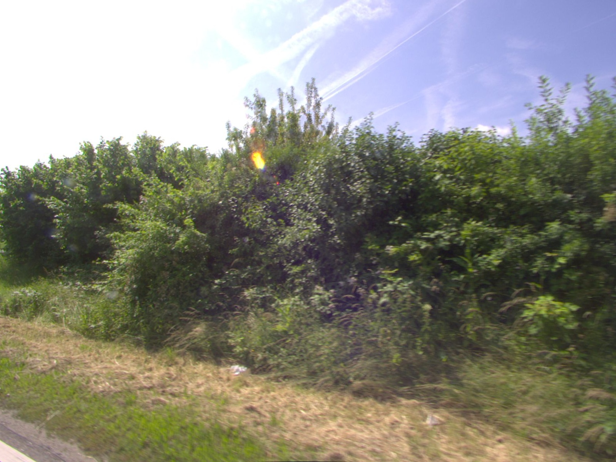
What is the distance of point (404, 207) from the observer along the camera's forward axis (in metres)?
7.53

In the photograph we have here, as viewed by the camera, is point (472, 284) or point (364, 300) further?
point (364, 300)

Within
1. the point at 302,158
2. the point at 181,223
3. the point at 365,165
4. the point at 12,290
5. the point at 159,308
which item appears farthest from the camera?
the point at 12,290

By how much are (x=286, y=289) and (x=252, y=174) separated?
3381mm

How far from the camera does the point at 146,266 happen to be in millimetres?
7736

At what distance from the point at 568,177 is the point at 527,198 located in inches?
26.0

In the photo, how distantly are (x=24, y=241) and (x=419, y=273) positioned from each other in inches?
610

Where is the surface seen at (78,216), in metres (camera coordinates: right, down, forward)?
(-6.88, -0.40, 11.25)

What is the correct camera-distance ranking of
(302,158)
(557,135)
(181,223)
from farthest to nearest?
(302,158) > (181,223) > (557,135)

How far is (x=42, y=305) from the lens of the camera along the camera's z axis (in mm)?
9586

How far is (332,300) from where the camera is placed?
6.26 m

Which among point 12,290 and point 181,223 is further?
point 12,290

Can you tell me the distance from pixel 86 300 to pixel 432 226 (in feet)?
25.9

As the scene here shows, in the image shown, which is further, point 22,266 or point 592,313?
point 22,266

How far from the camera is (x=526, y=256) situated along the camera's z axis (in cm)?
517

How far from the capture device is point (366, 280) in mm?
5802

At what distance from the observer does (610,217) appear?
171 inches

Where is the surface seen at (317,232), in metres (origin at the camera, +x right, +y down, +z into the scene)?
(0.16, 0.02, 6.15)

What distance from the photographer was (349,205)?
22.6 ft

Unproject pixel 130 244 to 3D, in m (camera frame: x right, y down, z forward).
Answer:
(-3.79, 0.28, 8.01)

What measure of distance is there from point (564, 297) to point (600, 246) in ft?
2.51

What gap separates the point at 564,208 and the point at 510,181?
2.65 feet

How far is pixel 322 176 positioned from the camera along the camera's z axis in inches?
250
